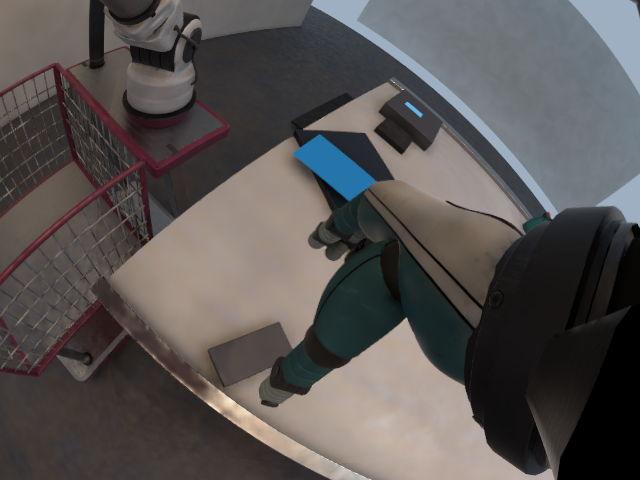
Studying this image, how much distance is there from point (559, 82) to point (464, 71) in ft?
6.654

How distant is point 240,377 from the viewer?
1.182 ft

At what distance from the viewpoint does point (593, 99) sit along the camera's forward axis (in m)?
3.228

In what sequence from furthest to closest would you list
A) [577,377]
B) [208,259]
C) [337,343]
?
[208,259] → [337,343] → [577,377]

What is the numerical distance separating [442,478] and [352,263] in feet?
2.064

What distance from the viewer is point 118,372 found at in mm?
886

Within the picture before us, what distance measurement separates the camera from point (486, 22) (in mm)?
3626

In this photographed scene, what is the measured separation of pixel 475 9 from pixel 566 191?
4.339 meters

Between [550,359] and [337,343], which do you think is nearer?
[550,359]

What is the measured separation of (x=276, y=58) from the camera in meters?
2.515

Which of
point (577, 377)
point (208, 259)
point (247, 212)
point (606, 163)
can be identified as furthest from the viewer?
point (606, 163)

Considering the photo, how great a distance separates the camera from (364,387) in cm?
45.1

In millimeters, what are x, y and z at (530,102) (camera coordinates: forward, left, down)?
(4138, -4209, -2749)

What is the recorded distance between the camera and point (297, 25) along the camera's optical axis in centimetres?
325.8

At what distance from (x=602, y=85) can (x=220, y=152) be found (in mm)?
6664

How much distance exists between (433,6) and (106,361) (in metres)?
6.662

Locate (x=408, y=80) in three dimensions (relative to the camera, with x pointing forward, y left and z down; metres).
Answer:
(3.912, -1.413, -2.547)

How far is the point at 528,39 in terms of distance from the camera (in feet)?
11.072

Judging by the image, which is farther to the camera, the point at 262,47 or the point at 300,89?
the point at 262,47

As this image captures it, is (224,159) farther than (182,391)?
Yes

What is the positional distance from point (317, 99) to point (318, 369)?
265.5 cm

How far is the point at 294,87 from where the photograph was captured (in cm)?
235.1

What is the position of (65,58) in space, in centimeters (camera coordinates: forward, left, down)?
(111.0, 176.2, -125.6)
